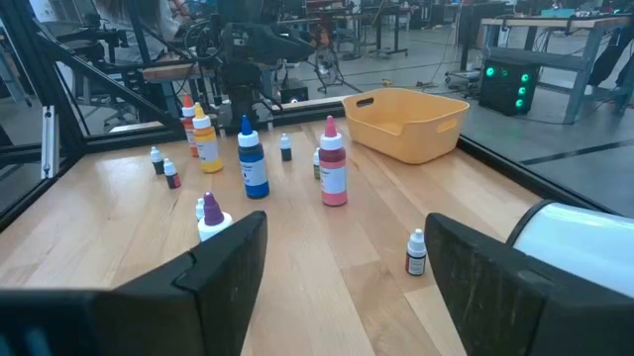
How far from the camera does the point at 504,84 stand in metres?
2.954

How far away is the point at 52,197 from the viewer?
0.511 m

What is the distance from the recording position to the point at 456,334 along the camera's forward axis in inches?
9.79

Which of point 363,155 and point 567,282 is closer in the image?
point 567,282

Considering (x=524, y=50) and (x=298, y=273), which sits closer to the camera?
(x=298, y=273)

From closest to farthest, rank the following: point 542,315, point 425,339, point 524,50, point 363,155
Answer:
point 542,315, point 425,339, point 363,155, point 524,50

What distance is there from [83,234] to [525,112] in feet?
11.261

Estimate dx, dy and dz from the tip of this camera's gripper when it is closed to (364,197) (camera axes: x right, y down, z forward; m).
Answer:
(0.054, 0.010, 0.328)

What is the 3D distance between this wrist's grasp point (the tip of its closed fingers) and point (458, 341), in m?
0.197

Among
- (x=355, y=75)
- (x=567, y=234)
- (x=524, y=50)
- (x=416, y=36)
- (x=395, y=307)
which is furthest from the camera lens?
(x=416, y=36)

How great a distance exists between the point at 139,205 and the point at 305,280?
0.979 feet

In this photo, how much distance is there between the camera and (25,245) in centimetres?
39.9

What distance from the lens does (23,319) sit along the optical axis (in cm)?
3.4

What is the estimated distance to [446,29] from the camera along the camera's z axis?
3.734 meters

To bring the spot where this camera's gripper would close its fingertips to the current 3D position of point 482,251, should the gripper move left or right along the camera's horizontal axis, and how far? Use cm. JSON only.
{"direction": "right", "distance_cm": 2.9}

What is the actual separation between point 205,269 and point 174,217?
40.3cm

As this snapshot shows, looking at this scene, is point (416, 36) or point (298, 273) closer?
point (298, 273)

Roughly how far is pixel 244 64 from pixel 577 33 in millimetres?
3266

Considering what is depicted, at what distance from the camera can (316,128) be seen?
0.699 meters

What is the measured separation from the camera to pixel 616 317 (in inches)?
1.81

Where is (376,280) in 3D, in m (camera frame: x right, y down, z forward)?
(0.057, 0.099, 0.304)

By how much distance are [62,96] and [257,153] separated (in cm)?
48.0

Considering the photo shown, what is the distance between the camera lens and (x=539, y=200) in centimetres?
39.7

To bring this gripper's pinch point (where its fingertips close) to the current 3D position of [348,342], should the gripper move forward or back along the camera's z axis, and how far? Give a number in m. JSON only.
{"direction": "forward", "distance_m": 0.141}

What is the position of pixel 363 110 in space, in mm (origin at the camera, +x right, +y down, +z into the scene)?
(90, -128, 626)

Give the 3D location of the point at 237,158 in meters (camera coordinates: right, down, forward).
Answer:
(-0.145, -0.032, 0.590)
